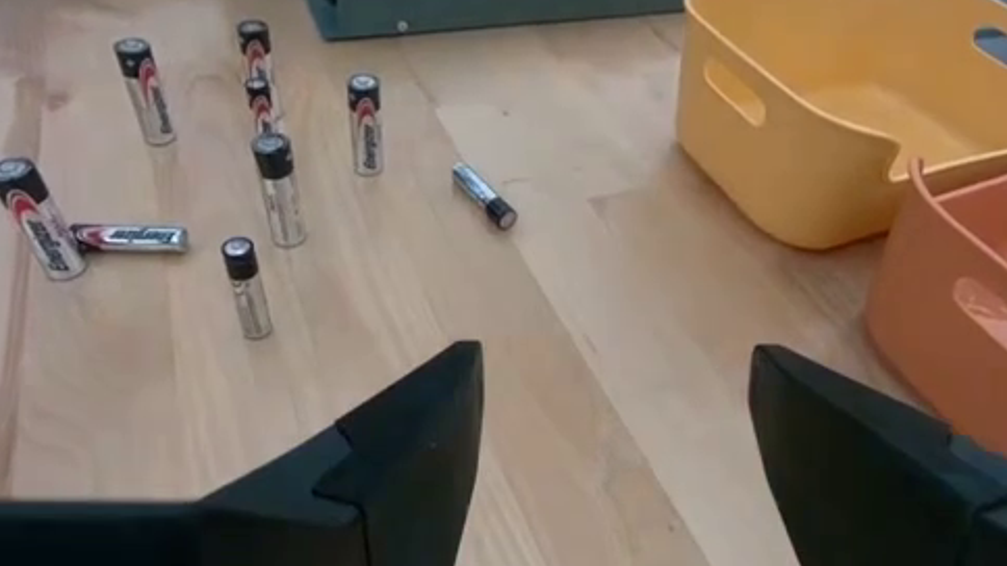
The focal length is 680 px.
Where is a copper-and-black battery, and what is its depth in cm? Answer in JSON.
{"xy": [140, 69], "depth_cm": 29.3}
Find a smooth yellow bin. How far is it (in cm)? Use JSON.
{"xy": [841, 80], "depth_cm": 42.9}
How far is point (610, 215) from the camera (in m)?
0.323
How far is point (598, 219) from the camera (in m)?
0.321
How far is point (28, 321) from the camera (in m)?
0.240
